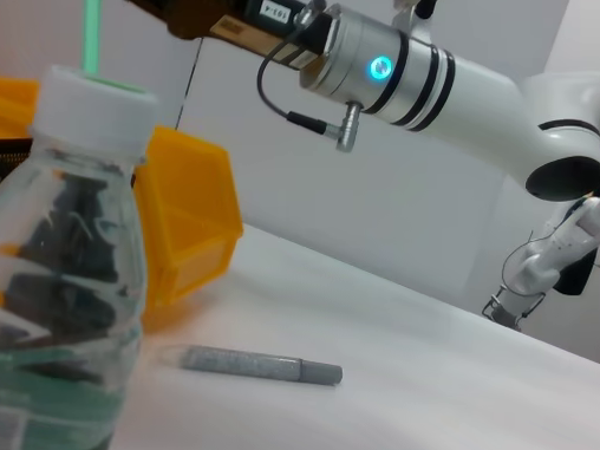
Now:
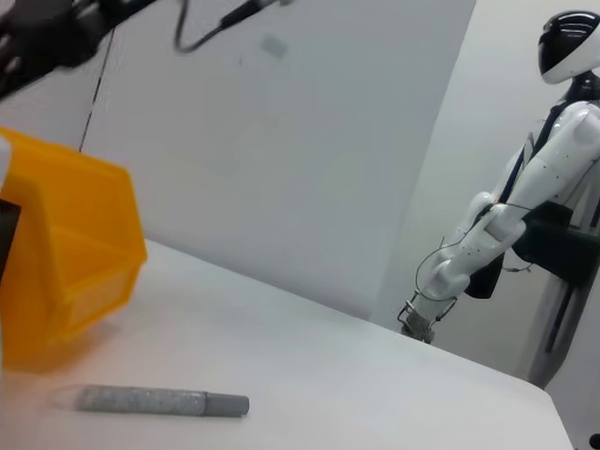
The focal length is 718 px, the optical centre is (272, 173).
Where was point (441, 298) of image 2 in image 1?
[528, 293]
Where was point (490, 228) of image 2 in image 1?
[583, 222]
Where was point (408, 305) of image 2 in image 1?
[493, 299]
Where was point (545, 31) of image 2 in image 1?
out of view
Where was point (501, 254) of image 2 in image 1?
[594, 250]
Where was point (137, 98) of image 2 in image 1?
[230, 83]
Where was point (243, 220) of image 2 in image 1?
[331, 203]
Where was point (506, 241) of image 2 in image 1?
[599, 236]
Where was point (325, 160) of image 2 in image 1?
[415, 144]
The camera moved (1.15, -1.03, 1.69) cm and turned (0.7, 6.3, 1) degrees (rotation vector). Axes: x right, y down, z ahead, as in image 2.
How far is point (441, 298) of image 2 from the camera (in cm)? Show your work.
In image 1: (528, 293)
Lens distortion: small
Without the rotation = (528, 293) rotated by (-0.7, -6.3, -1) degrees = (445, 294)
Disparity in x = 445 - 441 = 4 px, too small to triangulate
Depth ~ 200.8 cm
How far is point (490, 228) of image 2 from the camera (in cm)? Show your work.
In image 1: (583, 222)
Lens distortion: small
Without the rotation = (583, 222) rotated by (-0.7, -6.3, -1) degrees = (494, 224)
Disparity in x = 494 - 490 = 4 px, too small to triangulate
Depth ~ 191.8 cm
